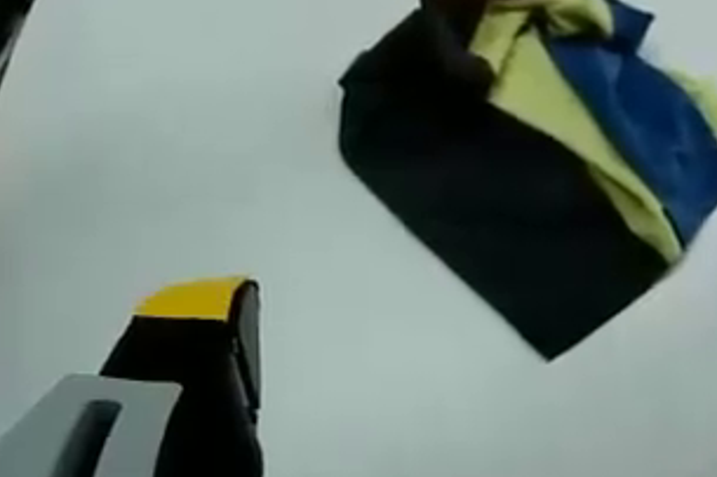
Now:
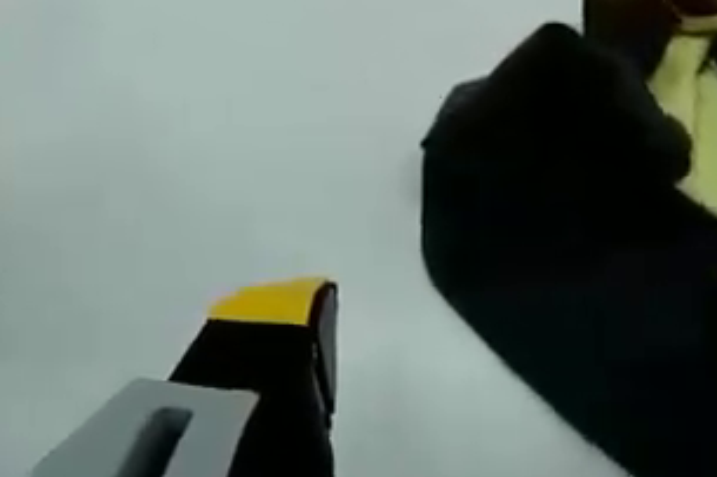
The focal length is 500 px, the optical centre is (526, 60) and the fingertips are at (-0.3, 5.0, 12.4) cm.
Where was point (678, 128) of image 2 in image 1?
[485, 68]
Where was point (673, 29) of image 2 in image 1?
[485, 7]
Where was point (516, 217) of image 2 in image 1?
[394, 126]
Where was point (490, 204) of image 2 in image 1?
[378, 119]
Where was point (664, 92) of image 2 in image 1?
[480, 47]
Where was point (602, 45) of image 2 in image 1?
[433, 20]
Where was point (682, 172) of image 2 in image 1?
[485, 95]
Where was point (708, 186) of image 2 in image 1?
[515, 104]
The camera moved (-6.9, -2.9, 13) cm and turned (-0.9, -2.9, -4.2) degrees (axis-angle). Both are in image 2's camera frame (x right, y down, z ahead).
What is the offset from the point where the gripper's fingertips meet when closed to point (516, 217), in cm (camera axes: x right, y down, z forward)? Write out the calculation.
Match in image 1: (394, 126)
Lens distortion: small
Corrected for the turn = (394, 126) rotated by (0.9, 2.9, 4.2) degrees = (417, 108)
Disparity in y = 108 − 217 = -109 px
Pixels from centre = 108 − 60 = 48 px
Depth = (focal length × move down − pixels from centre × move ahead) ÷ disparity = (500 × (-2.9) − 48 × 13) ÷ (-109) = (-1450 − 624) ÷ (-109) = -2074 ÷ (-109) = 19.0 cm
Right of the camera ≈ -0.4 cm
Down from the camera ≈ 6.2 cm
From the fingertips = (right, down, depth) − fingertips = (-0.4, 6.2, 19.0) − (-0.3, 5.0, 12.4) = (-0.1, 1.2, 6.6) cm
Between the fingers? no
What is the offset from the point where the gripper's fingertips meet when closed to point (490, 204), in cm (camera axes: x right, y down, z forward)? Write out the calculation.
Match in image 1: (378, 119)
Lens distortion: small
Corrected for the turn = (378, 119) rotated by (0.9, 2.9, 4.2) degrees = (402, 100)
Disparity in y = 100 − 204 = -104 px
Pixels from centre = 100 − 60 = 40 px
Depth = (focal length × move down − pixels from centre × move ahead) ÷ disparity = (500 × (-2.9) − 40 × 13) ÷ (-104) = (-1450 − 520) ÷ (-104) = -1970 ÷ (-104) = 18.9 cm
Right of the camera ≈ -1.4 cm
Down from the camera ≈ 5.6 cm
From the fingertips = (right, down, depth) − fingertips = (-1.4, 5.6, 18.9) − (-0.3, 5.0, 12.4) = (-1.1, 0.6, 6.5) cm
Between the fingers? no
